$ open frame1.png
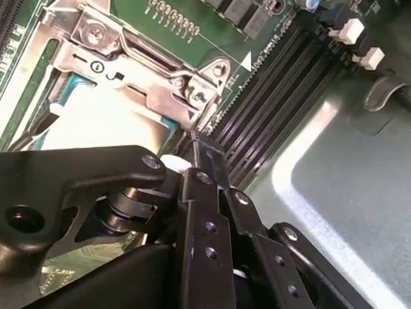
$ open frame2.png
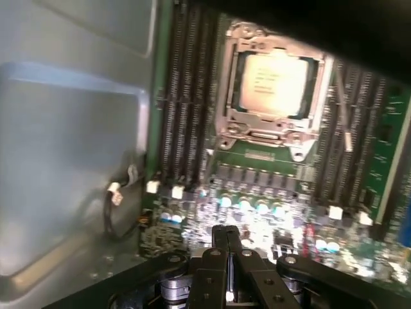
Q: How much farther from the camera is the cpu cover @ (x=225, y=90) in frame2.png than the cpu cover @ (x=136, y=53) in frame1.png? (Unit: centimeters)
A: 6.5 centimeters.
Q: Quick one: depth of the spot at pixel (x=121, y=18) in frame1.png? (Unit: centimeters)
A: 12.0 centimeters.
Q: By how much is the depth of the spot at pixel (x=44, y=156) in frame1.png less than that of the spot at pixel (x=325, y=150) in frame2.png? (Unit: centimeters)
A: 10.1 centimeters.
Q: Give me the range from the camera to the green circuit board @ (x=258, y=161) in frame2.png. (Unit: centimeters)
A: 19.7 centimeters.
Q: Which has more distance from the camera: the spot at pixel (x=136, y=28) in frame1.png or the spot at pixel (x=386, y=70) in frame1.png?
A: The spot at pixel (x=386, y=70) in frame1.png.
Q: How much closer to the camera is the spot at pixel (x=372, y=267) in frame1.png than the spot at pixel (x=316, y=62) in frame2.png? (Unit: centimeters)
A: 2.7 centimeters.
